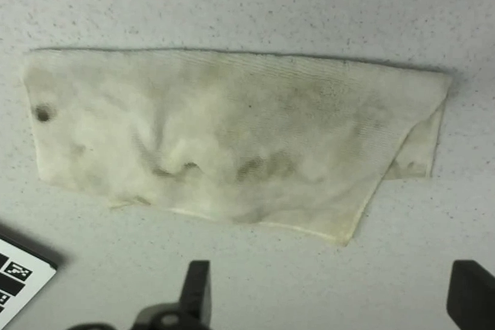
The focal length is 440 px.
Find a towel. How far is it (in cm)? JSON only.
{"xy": [238, 137], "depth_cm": 36.0}
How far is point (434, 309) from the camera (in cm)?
51.8
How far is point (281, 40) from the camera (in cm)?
30.4
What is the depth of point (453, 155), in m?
0.36
